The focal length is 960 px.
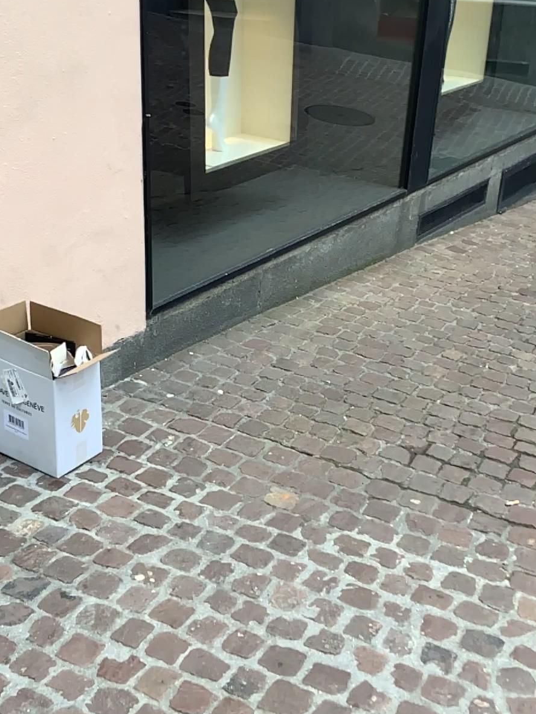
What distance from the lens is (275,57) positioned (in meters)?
4.39

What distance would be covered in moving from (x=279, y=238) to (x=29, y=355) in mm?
1853

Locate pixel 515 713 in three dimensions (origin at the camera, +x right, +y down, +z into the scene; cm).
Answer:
(55, 80, 215)

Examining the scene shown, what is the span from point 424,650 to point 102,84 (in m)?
1.91

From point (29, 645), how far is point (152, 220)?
268 cm

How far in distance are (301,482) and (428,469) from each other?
0.45 metres

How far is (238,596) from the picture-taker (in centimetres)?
246

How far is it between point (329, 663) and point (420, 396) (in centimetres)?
156

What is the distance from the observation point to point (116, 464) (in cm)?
300

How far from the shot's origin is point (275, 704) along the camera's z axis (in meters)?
2.12

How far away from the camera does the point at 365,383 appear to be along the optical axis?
12.1 feet

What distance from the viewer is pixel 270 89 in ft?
14.5

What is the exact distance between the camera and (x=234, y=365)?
369 cm

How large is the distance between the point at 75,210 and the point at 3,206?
0.31m

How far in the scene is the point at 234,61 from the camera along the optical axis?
4231 mm

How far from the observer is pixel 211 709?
2091 mm

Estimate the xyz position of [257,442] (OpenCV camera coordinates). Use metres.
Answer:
(-0.04, 0.28, 3.20)

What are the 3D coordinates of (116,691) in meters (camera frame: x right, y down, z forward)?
(-0.33, 0.74, 2.12)
